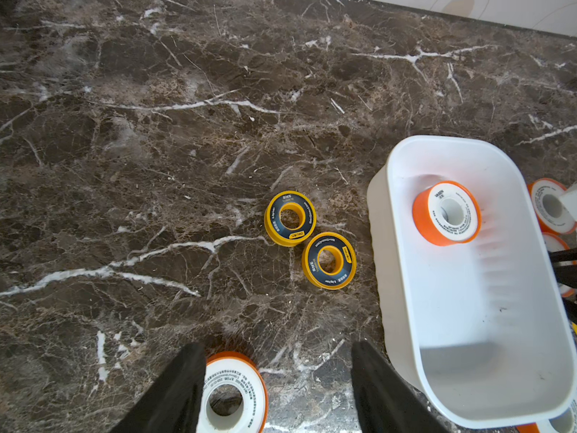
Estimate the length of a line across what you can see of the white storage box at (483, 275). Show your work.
Physical size ≈ 16.2 cm
Edges: (380, 304), (548, 258)
Apparent size = √((548 - 380)² + (304 - 258)²) = 174 px
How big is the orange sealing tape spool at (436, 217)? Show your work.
Physical size ≈ 7.9 cm
Edges: (415, 225), (477, 204)
Apparent size = √((477 - 415)² + (225 - 204)²) = 65 px
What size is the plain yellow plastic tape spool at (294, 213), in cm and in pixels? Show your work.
Physical size ≈ 5.7 cm
Edges: (266, 231), (312, 204)
Apparent size = √((312 - 266)² + (231 - 204)²) = 53 px
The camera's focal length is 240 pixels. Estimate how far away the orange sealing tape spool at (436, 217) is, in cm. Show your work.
Distance = focal length · physical size / apparent size = 240 · 7.9 / 65 = 29.2 cm
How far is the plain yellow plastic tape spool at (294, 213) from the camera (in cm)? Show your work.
Distance = focal length · physical size / apparent size = 240 · 5.7 / 53 = 25.8 cm
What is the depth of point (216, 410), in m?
0.221
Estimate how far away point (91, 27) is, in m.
0.299
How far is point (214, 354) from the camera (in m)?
0.231
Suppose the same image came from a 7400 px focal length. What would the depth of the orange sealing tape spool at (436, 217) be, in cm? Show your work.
Distance = focal length · physical size / apparent size = 7400 · 7.9 / 65 = 899.4 cm
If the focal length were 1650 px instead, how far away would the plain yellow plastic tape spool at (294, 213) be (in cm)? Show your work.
Distance = focal length · physical size / apparent size = 1650 · 5.7 / 53 = 177.5 cm
